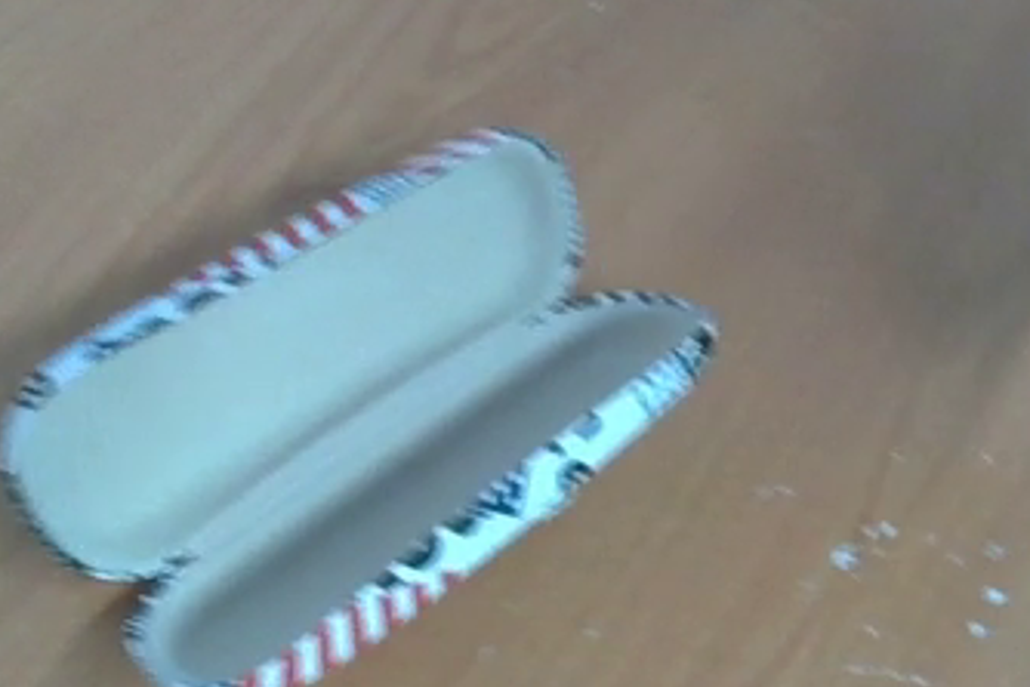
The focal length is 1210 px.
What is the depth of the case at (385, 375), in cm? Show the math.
Actual size ≈ 15.6 cm
Opposite edges: (107, 578), (580, 233)
Size in pixels = √((580 − 107)² + (578 − 233)²) = 585 px
Distance from the camera = focal length × actual size ÷ size in pixels = 1210 × 15.6 ÷ 585 = 32.3 cm
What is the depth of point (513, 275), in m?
0.332
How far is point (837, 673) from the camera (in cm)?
31.2
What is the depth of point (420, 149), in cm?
36.9
